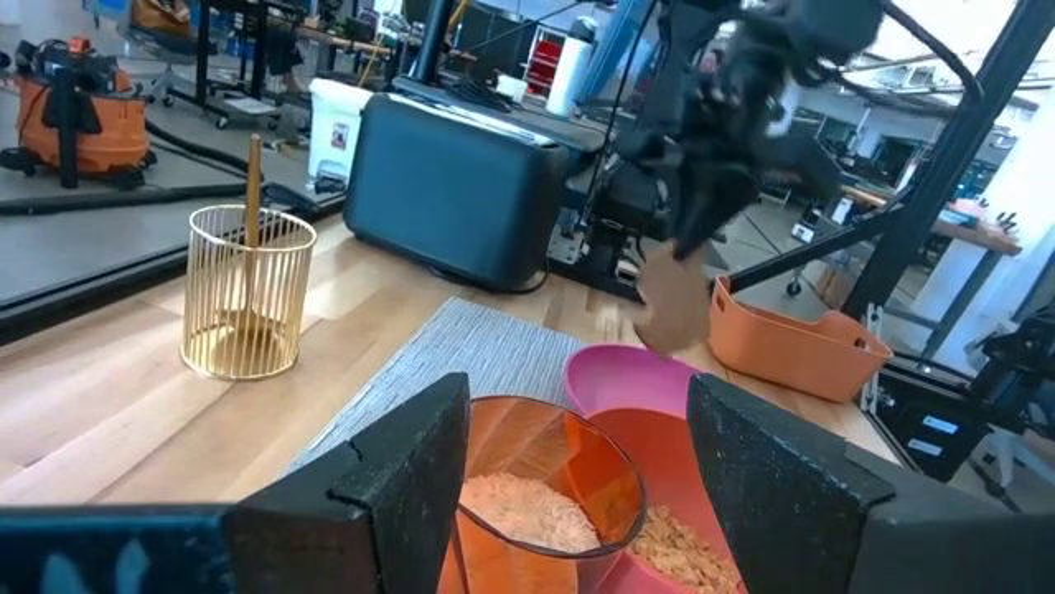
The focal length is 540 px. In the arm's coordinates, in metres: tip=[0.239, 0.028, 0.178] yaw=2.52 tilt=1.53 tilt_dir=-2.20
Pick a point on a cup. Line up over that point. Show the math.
Cup: pixel (536, 494)
Where the gripper would land: below the picture
Error right in the picture ≈ 0.025 m
Error up in the picture ≈ 0.102 m
Picture right, in the arm's axes = (cos(yaw), sin(yaw)) = (cos(2.52), sin(2.52)) = (-0.813, 0.582)
Picture up, in the arm's axes = (-sin(yaw), cos(yaw)) = (-0.582, -0.813)
Move = error right × picture right + error up × picture up = 0.025 × (-0.813, 0.582) + 0.102 × (-0.582, -0.813) = (-0.080, -0.068) m
New position = tip + move = (0.239, 0.028) + (-0.080, -0.068) = (0.159, -0.040) m
Length of the move = √((-0.080)² + (-0.068)²) = 0.105 m
Lined up before moving (within 0.02 m)? 0.105 ≥ 0.02, so no
